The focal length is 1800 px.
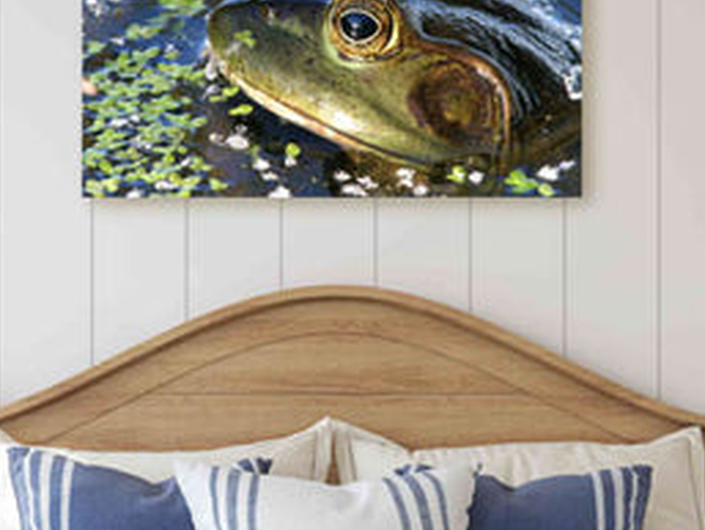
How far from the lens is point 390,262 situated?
13.9 feet

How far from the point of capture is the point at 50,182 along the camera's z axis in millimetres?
4222

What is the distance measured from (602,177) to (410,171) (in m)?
0.45

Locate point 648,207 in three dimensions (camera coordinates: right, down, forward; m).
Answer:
(0.70, -0.14, 4.24)

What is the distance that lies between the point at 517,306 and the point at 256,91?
2.60 feet

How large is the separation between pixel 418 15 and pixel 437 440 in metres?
0.99

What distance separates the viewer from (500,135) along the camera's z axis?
4220 millimetres

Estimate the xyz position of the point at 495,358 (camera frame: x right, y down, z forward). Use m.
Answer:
(0.33, 0.22, 4.15)

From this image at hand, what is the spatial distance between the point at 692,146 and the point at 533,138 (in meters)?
0.38

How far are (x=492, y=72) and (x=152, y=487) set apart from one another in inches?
49.6

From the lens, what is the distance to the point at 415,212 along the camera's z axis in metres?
4.24

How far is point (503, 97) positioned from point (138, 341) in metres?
1.03

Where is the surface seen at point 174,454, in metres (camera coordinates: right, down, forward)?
(-0.40, 0.43, 4.04)

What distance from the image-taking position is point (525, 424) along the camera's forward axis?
163 inches

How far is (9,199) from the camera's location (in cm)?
422

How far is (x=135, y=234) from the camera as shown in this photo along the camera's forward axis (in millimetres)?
4227

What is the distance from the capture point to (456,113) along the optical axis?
4.22 metres

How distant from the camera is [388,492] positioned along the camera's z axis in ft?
11.7
